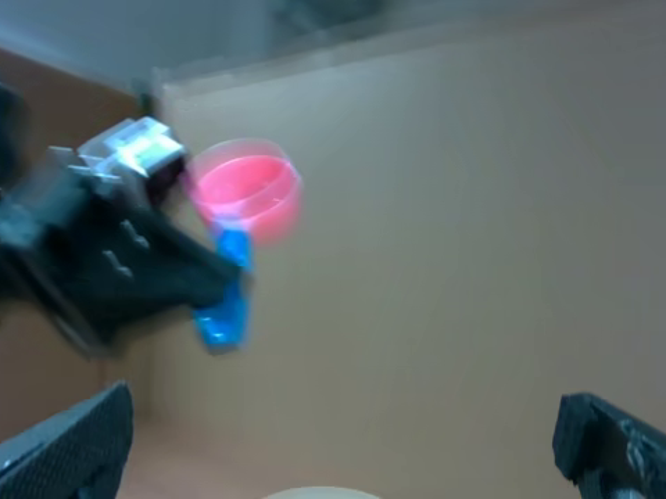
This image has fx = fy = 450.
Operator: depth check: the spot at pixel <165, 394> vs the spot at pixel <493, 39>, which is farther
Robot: the spot at pixel <165, 394>
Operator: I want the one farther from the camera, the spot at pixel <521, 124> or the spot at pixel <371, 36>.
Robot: the spot at pixel <371, 36>
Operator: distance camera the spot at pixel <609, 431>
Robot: about 7.9 centimetres
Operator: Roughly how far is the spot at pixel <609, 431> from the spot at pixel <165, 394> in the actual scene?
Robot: about 110.9 centimetres
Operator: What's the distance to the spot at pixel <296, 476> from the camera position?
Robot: about 72.5 centimetres
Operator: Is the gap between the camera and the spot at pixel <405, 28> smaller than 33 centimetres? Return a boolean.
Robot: false
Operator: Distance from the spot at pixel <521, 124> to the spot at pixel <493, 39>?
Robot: about 14.3 centimetres
